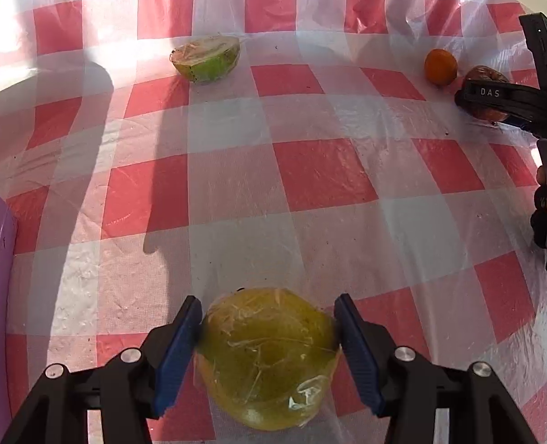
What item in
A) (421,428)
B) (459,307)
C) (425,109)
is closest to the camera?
(421,428)

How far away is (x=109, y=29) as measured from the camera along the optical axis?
186mm

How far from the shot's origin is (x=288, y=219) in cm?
15.5

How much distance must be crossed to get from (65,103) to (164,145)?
151 millimetres

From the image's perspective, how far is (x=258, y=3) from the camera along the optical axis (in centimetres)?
21.8

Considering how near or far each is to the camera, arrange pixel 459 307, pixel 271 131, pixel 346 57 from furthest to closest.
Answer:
1. pixel 346 57
2. pixel 271 131
3. pixel 459 307

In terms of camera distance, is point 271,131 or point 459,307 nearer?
point 459,307

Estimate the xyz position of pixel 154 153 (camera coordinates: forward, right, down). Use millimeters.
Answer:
(176, -82, -48)

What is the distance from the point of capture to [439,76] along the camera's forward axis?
9.37 inches

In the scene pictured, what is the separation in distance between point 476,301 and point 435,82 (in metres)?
0.245

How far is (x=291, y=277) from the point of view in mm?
139

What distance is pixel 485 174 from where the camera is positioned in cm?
19.1

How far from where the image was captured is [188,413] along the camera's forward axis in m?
0.102

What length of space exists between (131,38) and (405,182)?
27.8 centimetres

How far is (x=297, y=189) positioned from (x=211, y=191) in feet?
0.166

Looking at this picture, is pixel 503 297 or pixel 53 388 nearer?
pixel 53 388

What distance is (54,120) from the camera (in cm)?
19.6

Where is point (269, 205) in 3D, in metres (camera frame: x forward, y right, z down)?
(0.159, -0.002, -0.009)

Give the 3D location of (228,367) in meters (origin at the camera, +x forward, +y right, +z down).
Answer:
(0.084, -0.015, 0.049)

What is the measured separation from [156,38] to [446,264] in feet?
1.019

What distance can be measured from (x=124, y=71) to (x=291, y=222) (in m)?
0.230

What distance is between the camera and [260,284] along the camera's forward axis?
13.6 centimetres

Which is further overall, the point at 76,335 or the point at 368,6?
the point at 368,6
